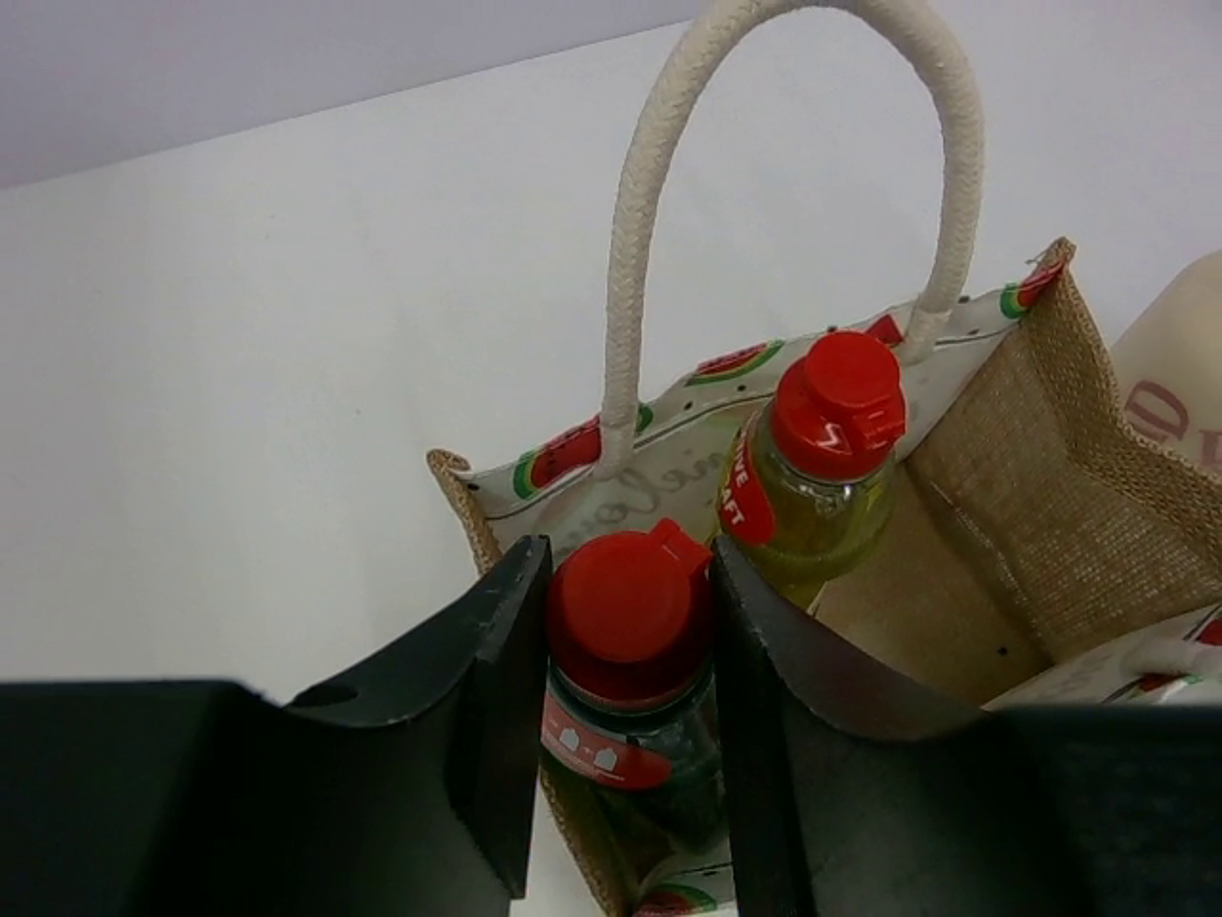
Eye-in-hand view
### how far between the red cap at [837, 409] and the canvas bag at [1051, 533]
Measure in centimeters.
about 15.8 centimeters

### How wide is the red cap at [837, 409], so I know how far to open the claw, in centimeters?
about 3.3 centimeters

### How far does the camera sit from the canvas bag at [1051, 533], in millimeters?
about 268 millimeters

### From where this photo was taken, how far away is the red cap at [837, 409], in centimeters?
about 16.0 centimeters

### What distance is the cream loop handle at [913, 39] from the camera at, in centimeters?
about 16.8 centimeters

